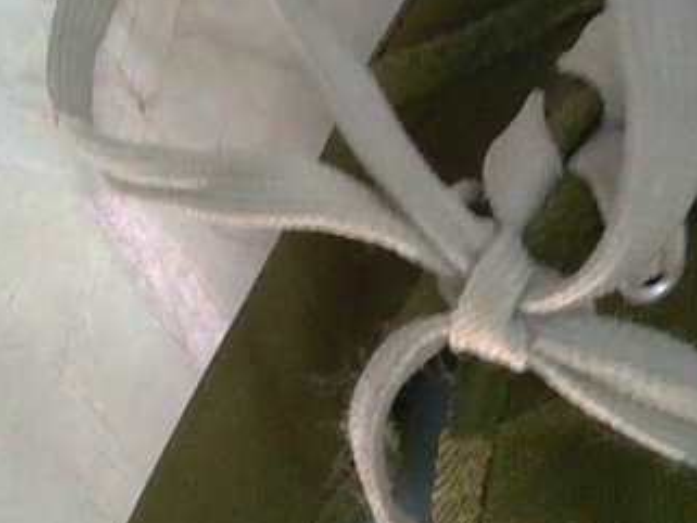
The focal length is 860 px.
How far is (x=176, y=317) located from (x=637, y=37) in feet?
0.39

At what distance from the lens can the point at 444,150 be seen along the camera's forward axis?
5.03 inches

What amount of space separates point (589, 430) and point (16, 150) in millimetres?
140

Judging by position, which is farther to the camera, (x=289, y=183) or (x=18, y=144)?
(x=18, y=144)

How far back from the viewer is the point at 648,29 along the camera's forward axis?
86 mm

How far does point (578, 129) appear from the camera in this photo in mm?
90

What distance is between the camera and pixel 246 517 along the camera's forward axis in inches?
5.25

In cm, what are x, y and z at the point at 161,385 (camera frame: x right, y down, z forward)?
(-4.0, 2.7, 18.2)

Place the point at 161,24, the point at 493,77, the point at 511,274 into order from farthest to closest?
1. the point at 161,24
2. the point at 493,77
3. the point at 511,274

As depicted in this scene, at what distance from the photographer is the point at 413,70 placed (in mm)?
128

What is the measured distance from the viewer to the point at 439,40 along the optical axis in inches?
5.00

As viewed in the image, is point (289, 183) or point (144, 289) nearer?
point (289, 183)

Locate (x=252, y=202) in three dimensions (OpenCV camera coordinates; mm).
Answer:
(-10, -6, 93)

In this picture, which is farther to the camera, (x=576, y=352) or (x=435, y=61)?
(x=435, y=61)

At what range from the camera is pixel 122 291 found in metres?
0.18

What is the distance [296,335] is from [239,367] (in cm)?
1.1

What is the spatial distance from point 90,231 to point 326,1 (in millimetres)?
70

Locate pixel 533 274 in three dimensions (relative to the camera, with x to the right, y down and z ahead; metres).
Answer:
(0.019, 0.001, 0.087)

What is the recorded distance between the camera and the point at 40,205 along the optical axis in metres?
0.19

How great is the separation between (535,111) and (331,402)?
56mm

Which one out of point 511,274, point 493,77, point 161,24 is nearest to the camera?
point 511,274

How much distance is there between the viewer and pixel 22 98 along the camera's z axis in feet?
0.62
